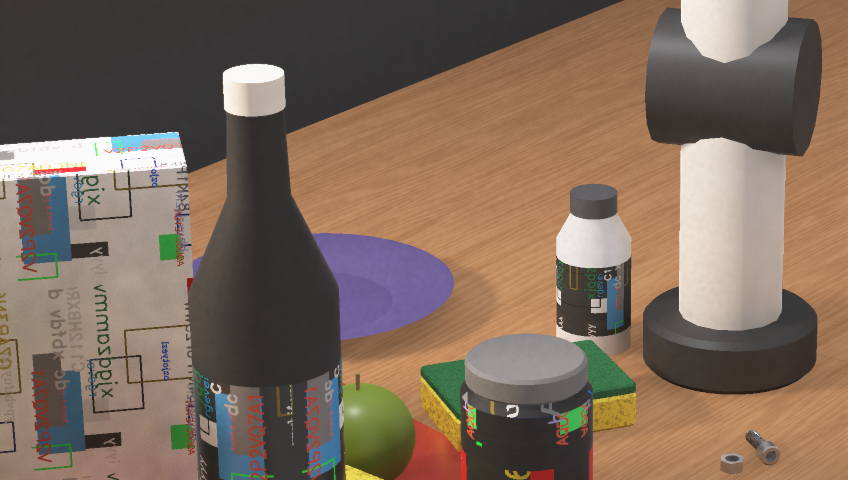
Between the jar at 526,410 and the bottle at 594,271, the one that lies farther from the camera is the bottle.
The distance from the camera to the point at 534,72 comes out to 2.3m.
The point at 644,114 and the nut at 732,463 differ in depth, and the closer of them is the nut at 732,463.
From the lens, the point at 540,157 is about 2.1m away.
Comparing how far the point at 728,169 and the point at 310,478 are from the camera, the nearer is the point at 310,478.
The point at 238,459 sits 1.4m from the camera.
